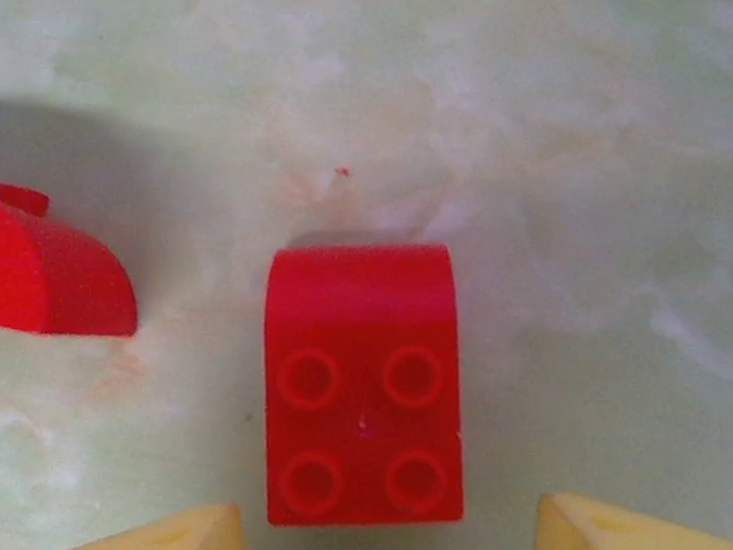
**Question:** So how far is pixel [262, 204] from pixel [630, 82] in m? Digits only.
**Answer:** 0.077

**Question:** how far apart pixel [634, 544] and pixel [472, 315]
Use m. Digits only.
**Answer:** 0.052

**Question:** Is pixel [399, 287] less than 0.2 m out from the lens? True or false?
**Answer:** true

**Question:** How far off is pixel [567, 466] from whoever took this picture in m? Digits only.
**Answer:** 0.110

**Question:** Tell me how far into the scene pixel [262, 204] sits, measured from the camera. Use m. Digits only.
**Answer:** 0.118

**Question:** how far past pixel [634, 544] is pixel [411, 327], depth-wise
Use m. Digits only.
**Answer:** 0.025

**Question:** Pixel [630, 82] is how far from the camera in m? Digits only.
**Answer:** 0.117

